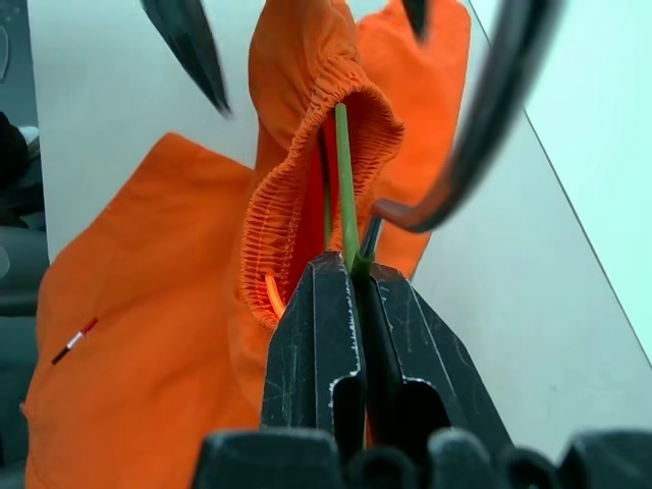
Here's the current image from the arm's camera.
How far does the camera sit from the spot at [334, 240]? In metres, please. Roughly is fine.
Looks like 0.13 m.

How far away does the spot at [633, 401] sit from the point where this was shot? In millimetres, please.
Depth: 290 mm.

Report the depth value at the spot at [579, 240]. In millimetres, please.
Estimated at 332 mm.

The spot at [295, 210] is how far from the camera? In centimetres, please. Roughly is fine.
Estimated at 13 cm.

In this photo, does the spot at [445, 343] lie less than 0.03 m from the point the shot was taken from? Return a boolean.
false

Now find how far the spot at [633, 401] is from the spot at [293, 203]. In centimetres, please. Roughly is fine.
They're about 31 cm apart.

